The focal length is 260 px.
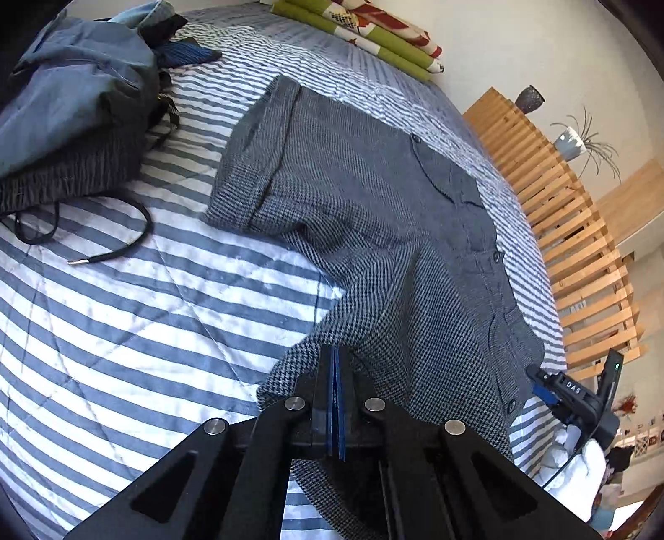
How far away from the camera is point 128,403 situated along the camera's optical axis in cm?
10.1

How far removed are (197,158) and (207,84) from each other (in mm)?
170

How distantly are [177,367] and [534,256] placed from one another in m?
0.801

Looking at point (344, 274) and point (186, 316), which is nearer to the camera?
point (186, 316)

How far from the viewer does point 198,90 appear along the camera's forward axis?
24.2 centimetres

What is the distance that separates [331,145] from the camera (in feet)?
0.887

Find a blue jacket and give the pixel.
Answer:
[73, 94]

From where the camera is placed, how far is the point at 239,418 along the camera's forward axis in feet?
0.430

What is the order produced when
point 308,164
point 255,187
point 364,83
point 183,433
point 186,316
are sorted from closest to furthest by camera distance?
point 183,433
point 186,316
point 255,187
point 308,164
point 364,83

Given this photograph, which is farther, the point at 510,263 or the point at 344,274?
the point at 510,263

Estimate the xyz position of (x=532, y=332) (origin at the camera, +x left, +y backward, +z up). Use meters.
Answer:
(-0.343, -0.335, -0.101)

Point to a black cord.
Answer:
[123,249]

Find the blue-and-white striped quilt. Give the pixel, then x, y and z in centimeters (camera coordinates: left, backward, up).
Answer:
[123, 333], at (12.9, -11.7, -3.7)

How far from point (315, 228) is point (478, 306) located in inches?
8.52

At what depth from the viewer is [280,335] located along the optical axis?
0.168m

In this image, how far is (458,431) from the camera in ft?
0.190

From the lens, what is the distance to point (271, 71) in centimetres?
34.2

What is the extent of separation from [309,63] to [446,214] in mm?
439

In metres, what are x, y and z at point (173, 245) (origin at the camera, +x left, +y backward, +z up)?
(0.112, -0.159, 0.019)

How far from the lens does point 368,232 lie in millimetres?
220
